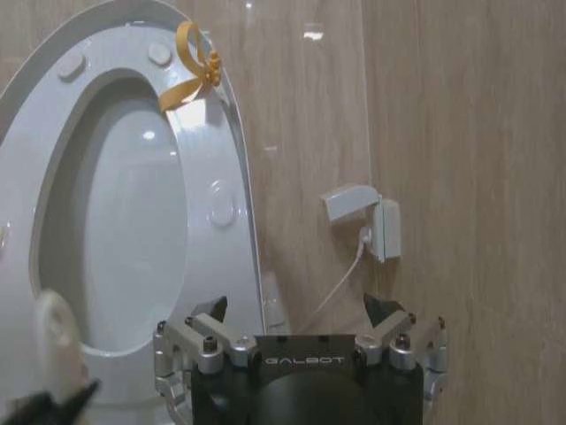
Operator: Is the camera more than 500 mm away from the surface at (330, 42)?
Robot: Yes.
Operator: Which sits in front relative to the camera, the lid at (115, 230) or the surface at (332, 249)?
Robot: lid at (115, 230)
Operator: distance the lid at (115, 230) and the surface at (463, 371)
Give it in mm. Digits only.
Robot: 545
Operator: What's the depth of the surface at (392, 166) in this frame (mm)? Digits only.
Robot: 604
